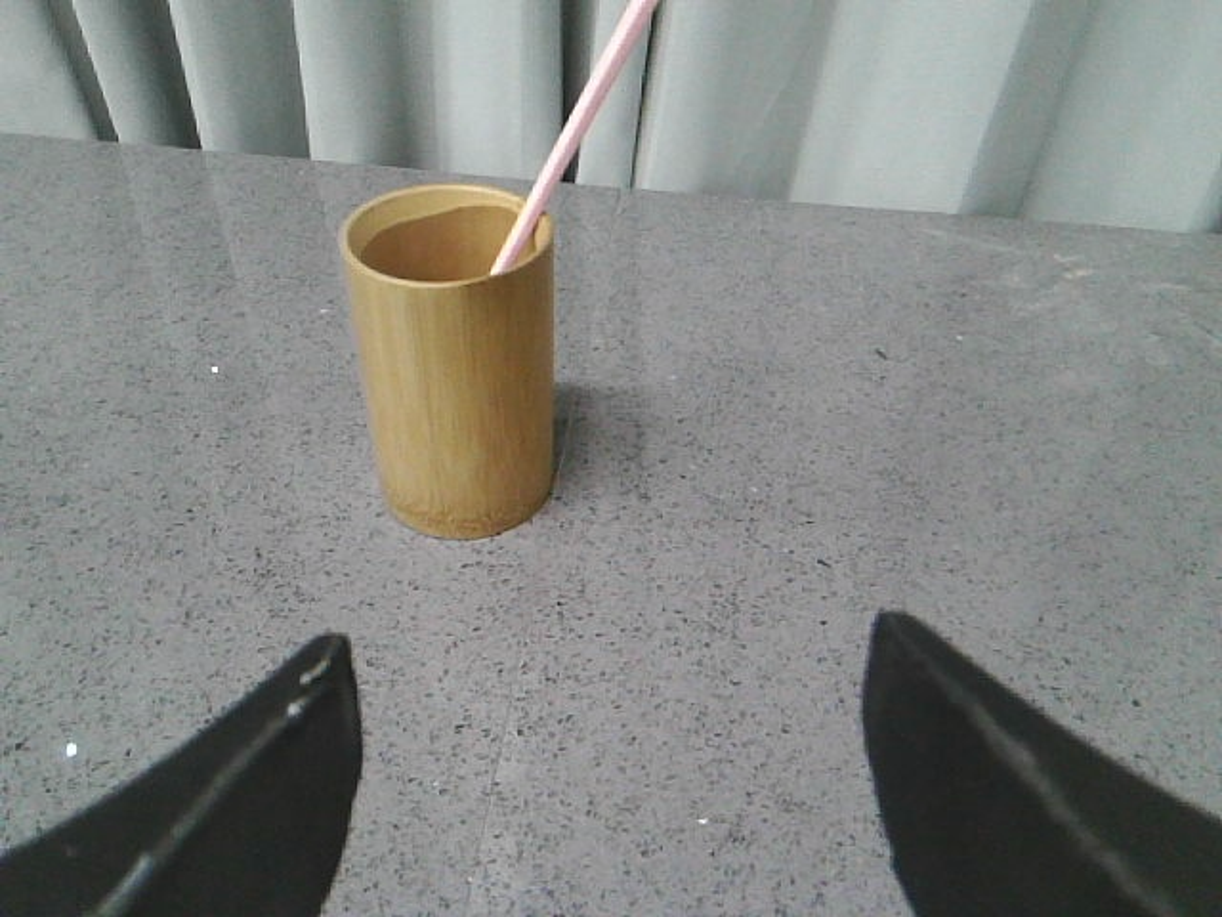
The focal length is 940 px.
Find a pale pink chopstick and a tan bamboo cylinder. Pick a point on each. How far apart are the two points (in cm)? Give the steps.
Pale pink chopstick: at (562, 153), depth ≈ 35.8 cm
Tan bamboo cylinder: at (451, 339), depth ≈ 33.9 cm
Offset across the image ≈ 8.2 cm
Depth offset = 35.8 − 33.9 = 1.9 cm
Distance = √(offset across the image² + depth offset²) = √(8.2² + 1.9²) = 8.4 cm
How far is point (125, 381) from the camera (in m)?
0.489
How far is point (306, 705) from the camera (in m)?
0.096
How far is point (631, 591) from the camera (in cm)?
39.2
